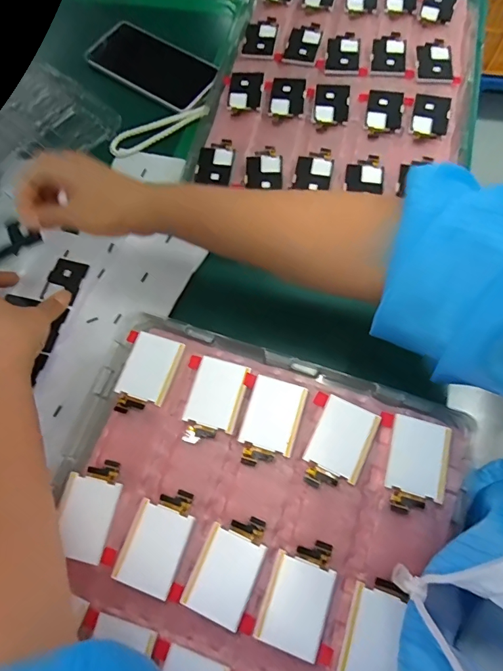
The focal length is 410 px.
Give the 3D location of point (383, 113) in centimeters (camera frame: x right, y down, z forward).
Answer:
(12.5, -21.0, 38.7)

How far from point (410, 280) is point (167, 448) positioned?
7.43 inches

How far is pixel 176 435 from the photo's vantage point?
274 mm

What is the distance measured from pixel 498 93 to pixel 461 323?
4.394 feet

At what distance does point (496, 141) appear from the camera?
1.325 m

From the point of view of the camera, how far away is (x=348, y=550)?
9.54 inches

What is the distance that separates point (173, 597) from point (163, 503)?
0.170 feet

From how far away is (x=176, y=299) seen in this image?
393 millimetres

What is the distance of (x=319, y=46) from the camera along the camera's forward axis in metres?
0.420

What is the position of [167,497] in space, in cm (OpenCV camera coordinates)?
(-5.2, 10.2, 25.6)

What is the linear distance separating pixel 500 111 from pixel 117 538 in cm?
153.4

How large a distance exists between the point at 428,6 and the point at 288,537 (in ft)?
1.711

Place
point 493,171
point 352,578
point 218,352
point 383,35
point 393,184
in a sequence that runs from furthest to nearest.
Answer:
point 493,171, point 383,35, point 393,184, point 218,352, point 352,578

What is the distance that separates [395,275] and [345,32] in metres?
0.321

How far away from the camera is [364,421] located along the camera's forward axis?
0.875ft

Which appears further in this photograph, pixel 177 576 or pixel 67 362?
pixel 67 362

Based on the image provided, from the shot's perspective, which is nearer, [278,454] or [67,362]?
[278,454]

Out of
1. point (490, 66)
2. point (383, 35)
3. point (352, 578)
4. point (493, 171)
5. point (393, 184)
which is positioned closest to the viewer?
point (352, 578)

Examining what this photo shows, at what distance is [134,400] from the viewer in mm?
278

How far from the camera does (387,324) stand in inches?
10.92

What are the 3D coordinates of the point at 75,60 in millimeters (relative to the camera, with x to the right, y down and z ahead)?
(-209, -328, 487)

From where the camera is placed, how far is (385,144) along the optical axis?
38.1cm

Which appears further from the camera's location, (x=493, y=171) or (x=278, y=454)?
(x=493, y=171)
